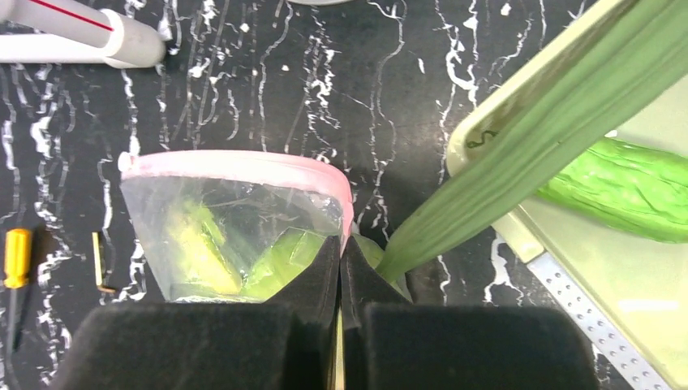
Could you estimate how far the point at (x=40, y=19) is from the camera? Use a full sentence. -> From the viewpoint of this photo, the point at (x=40, y=19) is 8.3 inches away.
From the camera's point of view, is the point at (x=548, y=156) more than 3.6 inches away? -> Yes.
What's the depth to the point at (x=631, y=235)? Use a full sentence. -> In this image, the depth of the point at (x=631, y=235) is roughly 8.1 inches.
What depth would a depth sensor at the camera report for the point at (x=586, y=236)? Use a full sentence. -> Along the camera's viewing axis, the point at (x=586, y=236) is 8.5 inches out.
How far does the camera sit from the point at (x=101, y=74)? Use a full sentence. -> The distance from the camera to the point at (x=101, y=74) is 12.8 inches.
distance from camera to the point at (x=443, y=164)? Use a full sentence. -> Looking through the camera, the point at (x=443, y=164) is about 9.4 inches away.
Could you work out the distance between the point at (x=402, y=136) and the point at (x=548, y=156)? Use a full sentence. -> A straight line from the point at (x=402, y=136) to the point at (x=548, y=156) would be 4.9 inches long.
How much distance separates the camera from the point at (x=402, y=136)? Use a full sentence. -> Along the camera's viewing axis, the point at (x=402, y=136) is 9.7 inches out.
